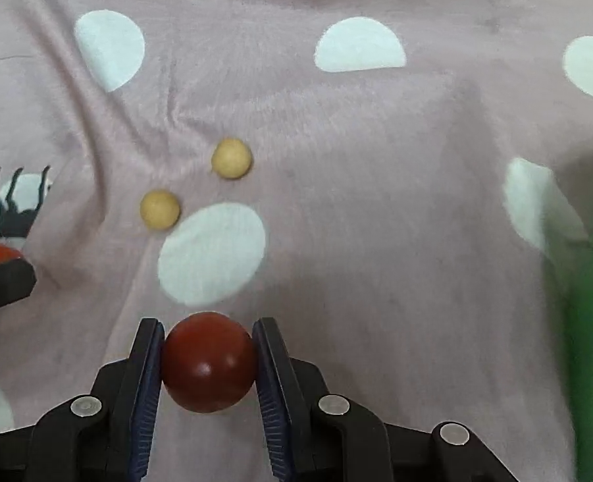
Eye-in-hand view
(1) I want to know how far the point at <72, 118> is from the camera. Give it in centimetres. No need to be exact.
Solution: 26 cm from the camera.
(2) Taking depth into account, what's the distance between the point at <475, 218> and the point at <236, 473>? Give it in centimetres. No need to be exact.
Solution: My estimate is 16 cm.
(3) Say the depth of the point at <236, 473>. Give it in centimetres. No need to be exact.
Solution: I'd say 16 cm.
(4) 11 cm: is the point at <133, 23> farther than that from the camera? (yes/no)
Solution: Yes
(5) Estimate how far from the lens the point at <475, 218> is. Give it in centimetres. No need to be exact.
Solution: Around 18 cm.
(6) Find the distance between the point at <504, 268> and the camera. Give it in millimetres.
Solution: 156 mm, roughly.
